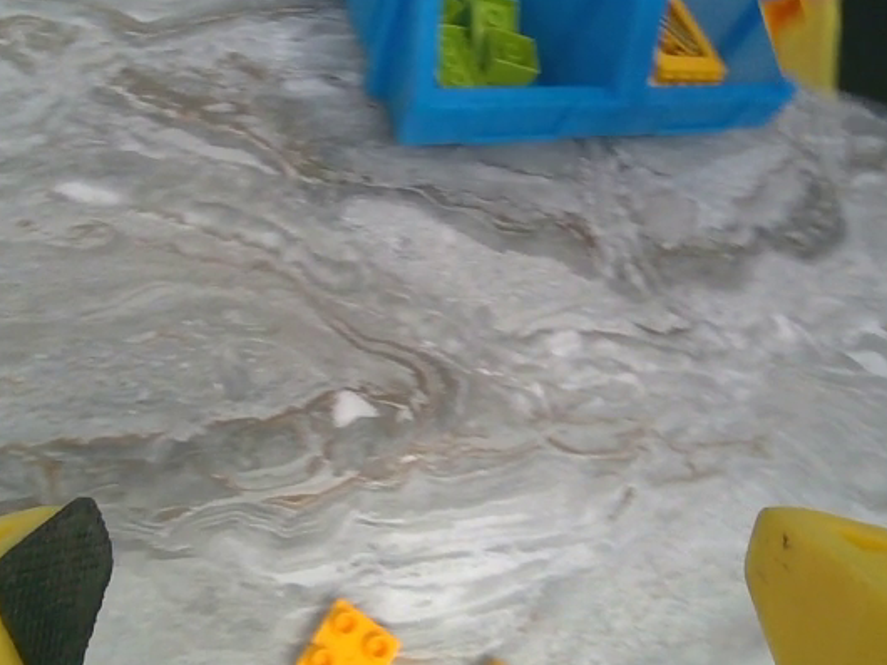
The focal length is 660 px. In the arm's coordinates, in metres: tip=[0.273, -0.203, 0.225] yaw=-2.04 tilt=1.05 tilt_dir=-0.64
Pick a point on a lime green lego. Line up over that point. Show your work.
Lime green lego: pixel (509, 54)
Going straight down, the gripper lands at: (278, 660)
Gap right in the image ≈ 0.108 m
Gap up in the image ≈ 0.357 m
Image right, in the arm's axes = (cos(yaw), sin(yaw)) = (cos(-2.04), sin(-2.04)) = (-0.452, -0.892)
Image up, in the arm's axes = (-sin(yaw), cos(yaw)) = (0.892, -0.452)
Move = gap right × image right + gap up × image up = 0.108 × (-0.452, -0.892) + 0.357 × (0.892, -0.452) = (0.270, -0.258) m
Target = tip + move = (0.273, -0.203) + (0.270, -0.258) = (0.543, -0.461) m
Length of the move = √(0.270² + (-0.258)²) = 0.373 m
Already lined up (within 0.02 m)? 0.373 ≥ 0.02, so no
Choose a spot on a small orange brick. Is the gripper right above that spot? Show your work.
Small orange brick: pixel (348, 655)
Going straight down, the gripper lands at: (278, 660)
Gap right in the image ≈ 0.026 m
Gap up in the image ≈ 0.001 m
Image right, in the arm's axes = (cos(yaw), sin(yaw)) = (cos(-2.04), sin(-2.04)) = (-0.452, -0.892)
Image up, in the arm's axes = (-sin(yaw), cos(yaw)) = (0.892, -0.452)
Move = gap right × image right + gap up × image up = 0.026 × (-0.452, -0.892) + 0.001 × (0.892, -0.452) = (-0.011, -0.024) m
Target = tip + move = (0.273, -0.203) + (-0.011, -0.024) = (0.262, -0.227) m
Length of the move = √((-0.011)² + (-0.024)²) = 0.026 m
Lined up (within 0.02 m)? 0.026 ≥ 0.02, so no
